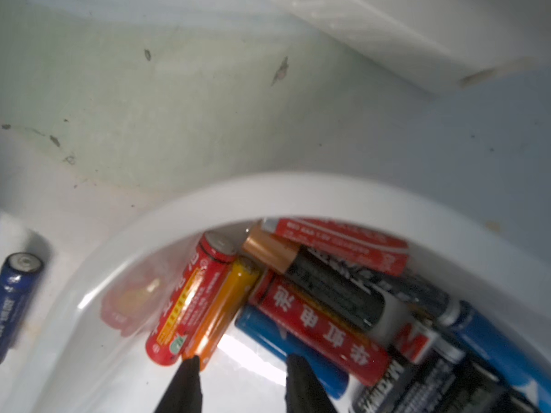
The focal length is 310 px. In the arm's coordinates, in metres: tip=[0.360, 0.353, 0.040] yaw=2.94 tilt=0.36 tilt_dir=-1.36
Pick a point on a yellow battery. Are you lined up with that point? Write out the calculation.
Yellow battery: at (245, 272)
Going straight down, the gripper lands at: (241, 336)
Gap right in the image ~ 0.001 m
Gap up in the image ~ 0.024 m
Image right, in the arm's axes = (cos(yaw), sin(yaw)) = (cos(2.94), sin(2.94)) = (-0.980, 0.200)
Image up, in the arm's axes = (-sin(yaw), cos(yaw)) = (-0.200, -0.980)
Move = gap right * image right + gap up * image up = 0.001 * (-0.980, 0.200) + 0.024 * (-0.200, -0.980) = (-0.006, -0.023) m
New position = tip + move = (0.360, 0.353) + (-0.006, -0.023) = (0.354, 0.330) m
Distance to move = sqrt((-0.006)**2 + (-0.023)**2) = 0.024 m
Lined up (within 0.02 m)? 0.024 >= 0.02, so no
